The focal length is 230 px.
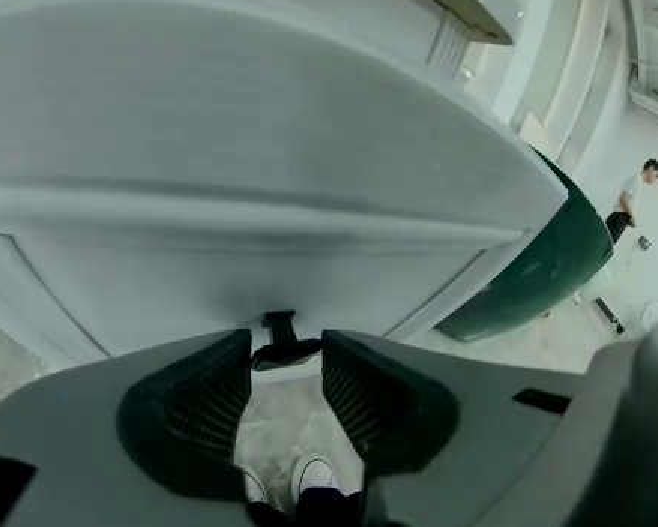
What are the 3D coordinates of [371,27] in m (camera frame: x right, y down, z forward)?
(0.046, -0.188, 0.126)

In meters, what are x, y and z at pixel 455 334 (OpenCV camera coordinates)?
(0.505, 0.289, 0.875)

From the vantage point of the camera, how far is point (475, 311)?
30.00 inches

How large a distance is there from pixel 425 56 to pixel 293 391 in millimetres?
668

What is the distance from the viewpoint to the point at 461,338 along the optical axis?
0.88 m

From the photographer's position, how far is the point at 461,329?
0.84 meters

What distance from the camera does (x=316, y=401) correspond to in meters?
0.55

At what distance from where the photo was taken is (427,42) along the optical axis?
0.486 ft

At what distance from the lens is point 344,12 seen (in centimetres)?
11.1

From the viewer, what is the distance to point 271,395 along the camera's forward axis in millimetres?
515

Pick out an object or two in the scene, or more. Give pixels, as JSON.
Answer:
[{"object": "dark green tub", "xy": [538, 260]}]

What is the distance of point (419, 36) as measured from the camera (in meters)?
0.14
